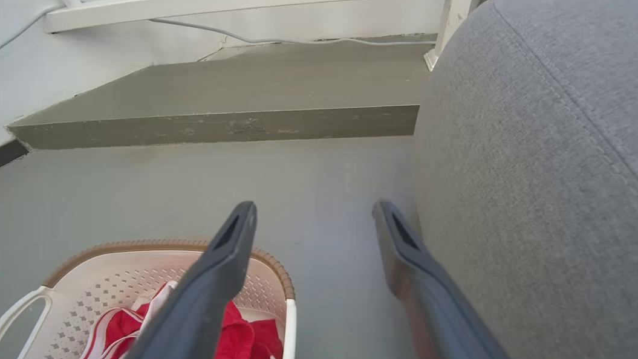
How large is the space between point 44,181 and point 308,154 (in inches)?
23.18

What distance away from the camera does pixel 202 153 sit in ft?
2.04

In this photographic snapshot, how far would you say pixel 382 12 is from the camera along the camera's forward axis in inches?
30.65

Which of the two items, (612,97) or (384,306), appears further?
(384,306)

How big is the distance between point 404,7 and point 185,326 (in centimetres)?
88.7

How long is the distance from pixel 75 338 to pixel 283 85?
1.819ft

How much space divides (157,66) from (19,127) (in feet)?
1.16

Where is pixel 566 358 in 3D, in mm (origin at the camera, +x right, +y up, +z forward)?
(108, -78, 127)

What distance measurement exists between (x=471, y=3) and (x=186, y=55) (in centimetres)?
70.6

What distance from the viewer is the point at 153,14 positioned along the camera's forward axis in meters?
0.57

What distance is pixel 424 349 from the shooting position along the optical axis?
0.07 meters

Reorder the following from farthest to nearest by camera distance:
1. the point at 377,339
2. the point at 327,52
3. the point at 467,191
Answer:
the point at 327,52 > the point at 377,339 > the point at 467,191

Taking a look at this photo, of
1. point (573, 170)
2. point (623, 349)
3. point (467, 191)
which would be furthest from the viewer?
point (467, 191)

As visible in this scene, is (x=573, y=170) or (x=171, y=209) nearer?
(x=573, y=170)

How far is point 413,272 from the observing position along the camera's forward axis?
0.254 feet

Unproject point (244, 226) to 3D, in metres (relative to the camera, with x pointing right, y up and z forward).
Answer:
(-0.023, -0.015, 0.090)

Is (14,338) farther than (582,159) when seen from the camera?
Yes

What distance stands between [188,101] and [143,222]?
28.1 centimetres

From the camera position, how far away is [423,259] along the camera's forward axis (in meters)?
0.08

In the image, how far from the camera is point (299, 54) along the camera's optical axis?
75.2 centimetres

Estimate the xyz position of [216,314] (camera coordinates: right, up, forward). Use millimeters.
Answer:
(-26, -34, 72)

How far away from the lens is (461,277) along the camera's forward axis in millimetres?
224

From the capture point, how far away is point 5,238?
0.51 metres
